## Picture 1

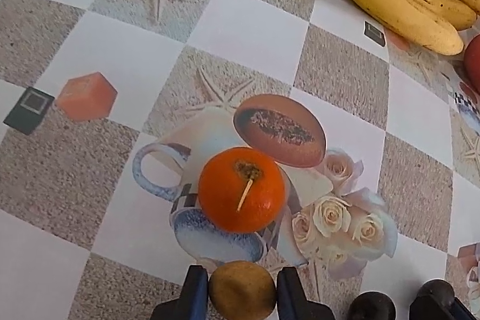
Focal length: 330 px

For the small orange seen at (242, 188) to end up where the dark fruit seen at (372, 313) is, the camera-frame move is 6.1 cm to the right, 5.8 cm down and 1.3 cm forward.
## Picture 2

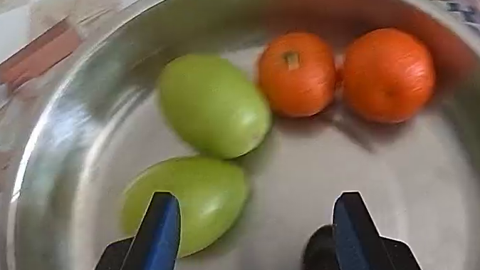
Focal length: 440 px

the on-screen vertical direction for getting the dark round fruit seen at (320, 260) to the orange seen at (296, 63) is up
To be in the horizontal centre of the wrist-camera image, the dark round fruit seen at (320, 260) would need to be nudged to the left.
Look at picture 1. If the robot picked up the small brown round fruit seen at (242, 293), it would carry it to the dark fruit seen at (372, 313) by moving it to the right in the frame.
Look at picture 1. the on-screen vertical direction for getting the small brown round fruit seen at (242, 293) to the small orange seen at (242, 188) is up
